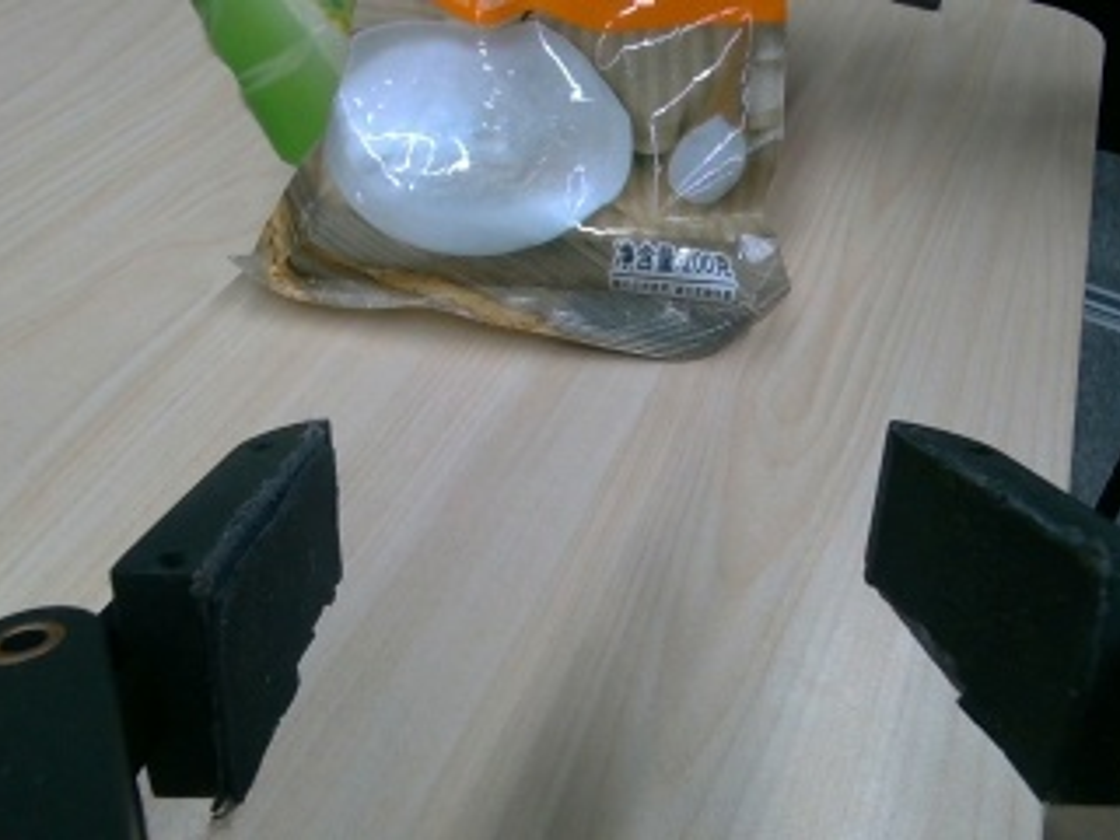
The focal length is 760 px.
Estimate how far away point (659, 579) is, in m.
0.171
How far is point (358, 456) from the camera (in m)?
0.185
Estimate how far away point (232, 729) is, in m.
0.072
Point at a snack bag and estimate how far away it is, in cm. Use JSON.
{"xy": [526, 194], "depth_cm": 19.9}
